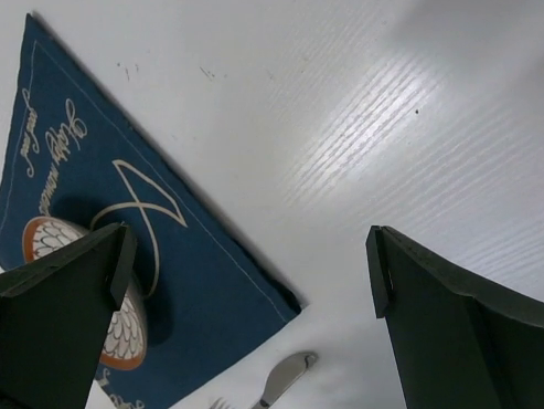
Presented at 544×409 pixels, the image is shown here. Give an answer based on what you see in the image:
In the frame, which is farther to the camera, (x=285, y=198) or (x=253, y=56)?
(x=285, y=198)

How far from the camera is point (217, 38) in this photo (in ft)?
0.969

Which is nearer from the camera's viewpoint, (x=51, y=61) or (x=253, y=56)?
(x=253, y=56)

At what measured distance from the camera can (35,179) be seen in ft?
1.678

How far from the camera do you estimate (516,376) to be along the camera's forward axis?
0.218 feet

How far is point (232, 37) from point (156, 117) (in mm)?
109

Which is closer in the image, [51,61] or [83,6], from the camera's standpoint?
[83,6]

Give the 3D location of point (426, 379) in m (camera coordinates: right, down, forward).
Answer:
(0.036, 0.041, 0.105)

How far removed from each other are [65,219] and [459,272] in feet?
1.658

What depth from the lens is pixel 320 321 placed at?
0.368 meters

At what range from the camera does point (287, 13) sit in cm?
26.1

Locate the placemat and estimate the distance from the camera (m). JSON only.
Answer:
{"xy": [201, 270], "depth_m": 0.416}

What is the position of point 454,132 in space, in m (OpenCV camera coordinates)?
(0.103, -0.041, 0.243)

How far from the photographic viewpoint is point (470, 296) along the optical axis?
86 mm

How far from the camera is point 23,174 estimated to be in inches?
20.52

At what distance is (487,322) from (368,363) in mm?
307

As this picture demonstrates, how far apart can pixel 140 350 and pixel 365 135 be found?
0.370 meters

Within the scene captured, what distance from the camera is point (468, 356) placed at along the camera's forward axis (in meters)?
0.082
